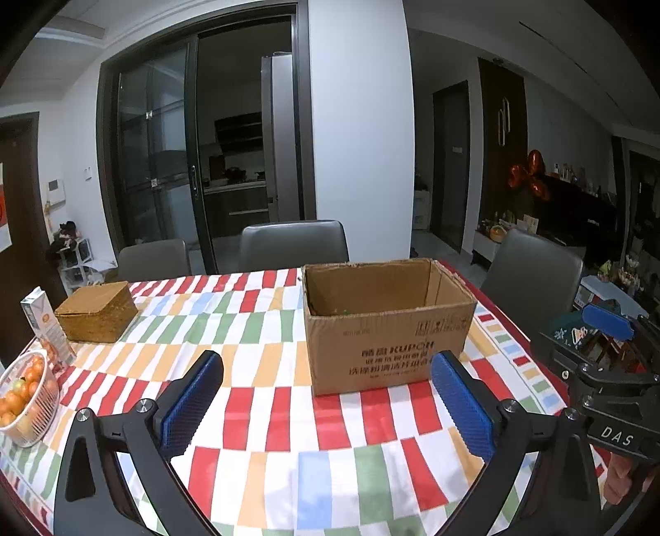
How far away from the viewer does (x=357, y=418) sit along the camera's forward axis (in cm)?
32.1

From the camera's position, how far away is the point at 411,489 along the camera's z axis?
0.701 feet

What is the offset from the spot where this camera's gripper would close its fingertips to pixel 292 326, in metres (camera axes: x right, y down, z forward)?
(-0.072, 0.061, 0.388)

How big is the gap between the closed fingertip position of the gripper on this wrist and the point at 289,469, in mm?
238

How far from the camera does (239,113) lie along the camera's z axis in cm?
280.8

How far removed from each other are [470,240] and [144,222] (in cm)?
314.0

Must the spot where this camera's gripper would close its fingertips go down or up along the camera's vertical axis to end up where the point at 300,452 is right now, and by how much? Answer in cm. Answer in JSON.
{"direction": "down", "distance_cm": 18.9}

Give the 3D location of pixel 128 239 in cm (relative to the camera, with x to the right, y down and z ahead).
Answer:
(-156.5, -32.3, 153.4)

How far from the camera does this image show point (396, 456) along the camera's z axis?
0.259m

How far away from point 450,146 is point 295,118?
261.7 cm

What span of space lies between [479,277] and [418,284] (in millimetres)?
2227

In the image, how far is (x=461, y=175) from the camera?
269.3cm

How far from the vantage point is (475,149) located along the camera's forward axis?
6.878 ft

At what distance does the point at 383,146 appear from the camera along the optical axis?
1.291 m

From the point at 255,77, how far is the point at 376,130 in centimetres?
263.1

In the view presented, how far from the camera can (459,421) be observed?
78 millimetres

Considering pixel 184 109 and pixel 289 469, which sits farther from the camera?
pixel 184 109

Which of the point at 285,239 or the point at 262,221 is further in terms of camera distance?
the point at 262,221

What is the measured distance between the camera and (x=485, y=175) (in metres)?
2.054

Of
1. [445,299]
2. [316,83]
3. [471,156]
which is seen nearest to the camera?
[445,299]

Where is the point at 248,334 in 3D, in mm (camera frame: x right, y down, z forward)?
(-161, 110, 500)

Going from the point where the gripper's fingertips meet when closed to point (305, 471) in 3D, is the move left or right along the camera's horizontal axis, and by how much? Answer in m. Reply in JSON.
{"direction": "left", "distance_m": 0.026}

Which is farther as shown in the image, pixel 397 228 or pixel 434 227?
pixel 434 227

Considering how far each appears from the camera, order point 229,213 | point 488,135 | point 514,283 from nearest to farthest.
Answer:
1. point 514,283
2. point 488,135
3. point 229,213

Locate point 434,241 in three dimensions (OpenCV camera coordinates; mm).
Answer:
(1431, -519, 3150)

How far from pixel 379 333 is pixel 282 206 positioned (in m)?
1.495

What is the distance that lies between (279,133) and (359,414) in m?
1.581
